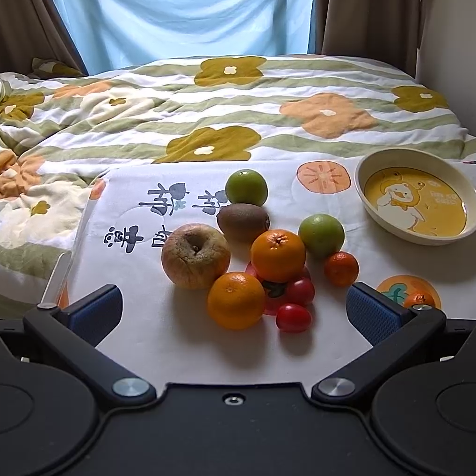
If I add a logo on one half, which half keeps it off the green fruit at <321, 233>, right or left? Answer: Left
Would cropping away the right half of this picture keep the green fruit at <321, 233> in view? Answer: No
